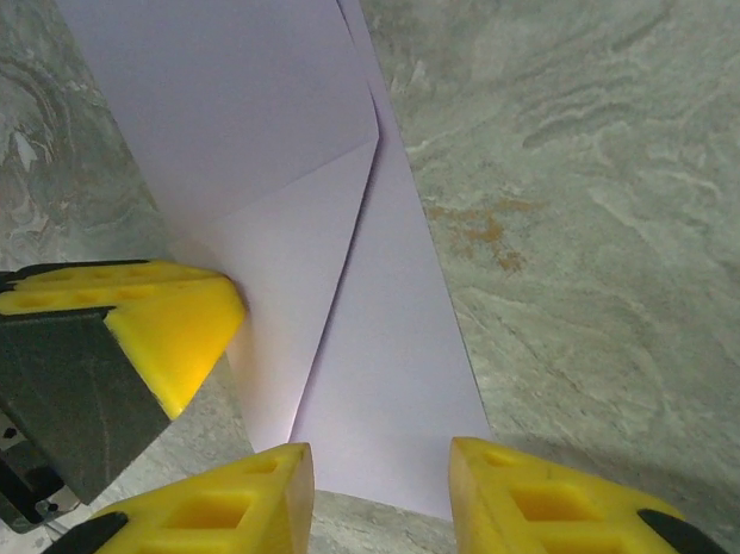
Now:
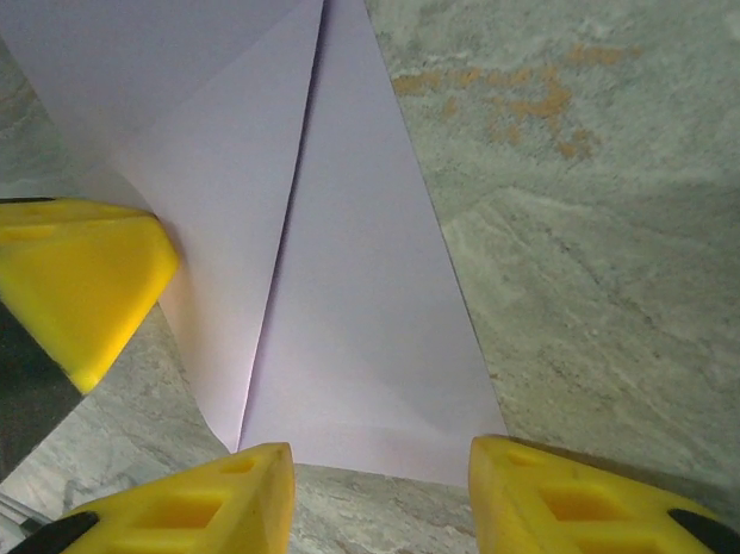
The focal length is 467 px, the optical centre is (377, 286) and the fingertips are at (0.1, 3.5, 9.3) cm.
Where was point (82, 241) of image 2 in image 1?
[176, 299]
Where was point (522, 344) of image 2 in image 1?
[490, 401]
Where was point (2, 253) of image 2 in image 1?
[122, 310]
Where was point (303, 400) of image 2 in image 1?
[335, 439]
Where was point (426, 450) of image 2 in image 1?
[428, 487]
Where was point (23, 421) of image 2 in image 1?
[126, 439]
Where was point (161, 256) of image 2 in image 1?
[232, 309]
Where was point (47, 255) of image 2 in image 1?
[151, 310]
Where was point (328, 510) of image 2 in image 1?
[353, 542]
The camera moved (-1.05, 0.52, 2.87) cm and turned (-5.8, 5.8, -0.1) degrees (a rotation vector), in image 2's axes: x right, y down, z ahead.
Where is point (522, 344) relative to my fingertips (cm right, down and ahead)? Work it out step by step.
Same point in image 1: (490, 401)
Lens distortion: small
Without the rotation = (490, 401) rotated by (5.8, -5.8, 0.1) degrees = (439, 350)
Parallax in x = 439 - 522 = -83 px
Pixels from centre = 439 - 377 = 62 px
Depth = (focal length * move right - pixels from centre * move ahead) / parallax = (467 * (-1.05) - 62 * 2.87) / (-83) = (-490.35 - 177.94) / (-83) = -668.29 / (-83) = 8.1 cm
Right of the camera = (x - centre x) * depth / focal length = (522 - 377) * 8.1 / 467 = 2.5 cm
Down from the camera = (y - centre y) * depth / focal length = (344 - 286) * 8.1 / 467 = 1.0 cm
Offset = (right, down, depth) - fingertips = (2.5, 1.0, 8.1) - (0.1, 3.5, 9.3) = (2.4, -2.5, -1.2) cm
Between the fingers? no
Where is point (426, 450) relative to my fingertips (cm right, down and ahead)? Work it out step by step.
Same point in image 1: (428, 487)
Lens distortion: small
Without the rotation = (428, 487) rotated by (5.8, -5.8, 0.1) degrees = (379, 432)
Parallax in x = 379 - 426 = -47 px
Pixels from centre = 379 - 377 = 2 px
Depth = (focal length * move right - pixels from centre * move ahead) / parallax = (467 * (-1.05) - 2 * 2.87) / (-47) = (-490.35 - 5.74) / (-47) = -496.09 / (-47) = 10.6 cm
Right of the camera = (x - centre x) * depth / focal length = (426 - 377) * 10.6 / 467 = 1.1 cm
Down from the camera = (y - centre y) * depth / focal length = (450 - 286) * 10.6 / 467 = 3.7 cm
Offset = (right, down, depth) - fingertips = (1.1, 3.7, 10.6) - (0.1, 3.5, 9.3) = (1.0, 0.2, 1.3) cm
Between the fingers? maybe
